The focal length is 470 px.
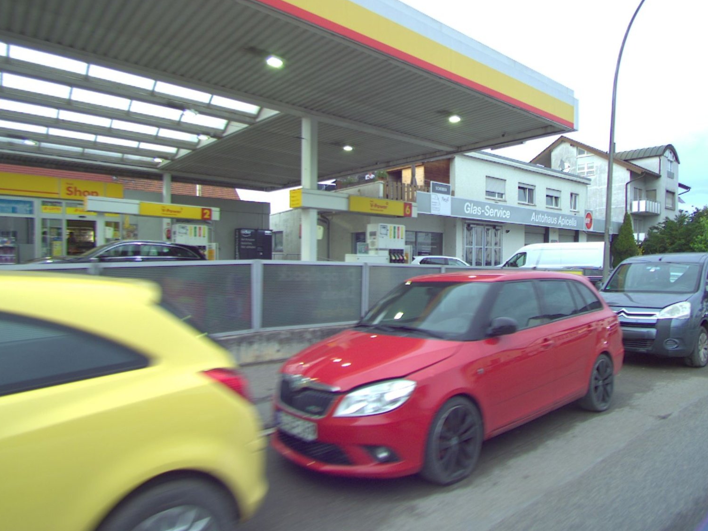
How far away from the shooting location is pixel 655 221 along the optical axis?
4222 centimetres

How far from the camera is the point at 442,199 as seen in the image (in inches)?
864

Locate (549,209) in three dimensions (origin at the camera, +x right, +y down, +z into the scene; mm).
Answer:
(12171, -3357, 28605)

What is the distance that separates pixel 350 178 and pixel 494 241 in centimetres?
943

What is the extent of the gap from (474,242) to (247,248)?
12121 millimetres

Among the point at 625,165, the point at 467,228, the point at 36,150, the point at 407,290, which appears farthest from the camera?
the point at 625,165

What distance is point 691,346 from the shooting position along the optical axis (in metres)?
6.57

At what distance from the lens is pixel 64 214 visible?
19.4m

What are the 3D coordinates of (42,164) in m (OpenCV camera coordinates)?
(-13.15, -4.13, 20.07)

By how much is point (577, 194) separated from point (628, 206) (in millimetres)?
10768

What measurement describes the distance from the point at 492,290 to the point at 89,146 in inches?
694

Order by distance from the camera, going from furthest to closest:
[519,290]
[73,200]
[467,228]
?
[467,228]
[73,200]
[519,290]

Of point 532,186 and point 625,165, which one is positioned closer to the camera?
point 532,186

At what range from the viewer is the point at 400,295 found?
445cm

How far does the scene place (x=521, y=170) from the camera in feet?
92.9

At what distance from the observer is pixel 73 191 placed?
767 inches

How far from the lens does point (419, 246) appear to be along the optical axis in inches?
1049

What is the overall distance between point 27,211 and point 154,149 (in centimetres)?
545

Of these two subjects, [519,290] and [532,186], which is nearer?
[519,290]

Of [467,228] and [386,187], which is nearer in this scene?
[386,187]

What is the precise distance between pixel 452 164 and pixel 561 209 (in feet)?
36.7

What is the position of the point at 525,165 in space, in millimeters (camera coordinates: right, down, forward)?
(10489, -5891, 28208)

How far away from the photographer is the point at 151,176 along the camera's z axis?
22.8 m
